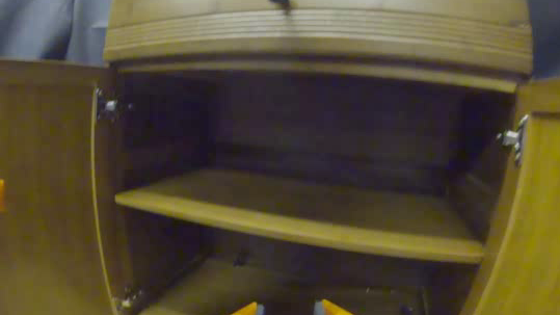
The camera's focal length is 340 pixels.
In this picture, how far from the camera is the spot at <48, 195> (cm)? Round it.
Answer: The camera is 34cm from the spot at <48, 195>.
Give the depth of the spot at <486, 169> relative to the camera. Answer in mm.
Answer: It's roughly 402mm from the lens.
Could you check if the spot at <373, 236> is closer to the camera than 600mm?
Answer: Yes.
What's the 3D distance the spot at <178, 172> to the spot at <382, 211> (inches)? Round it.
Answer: About 15in.
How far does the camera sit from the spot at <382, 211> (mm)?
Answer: 470mm.
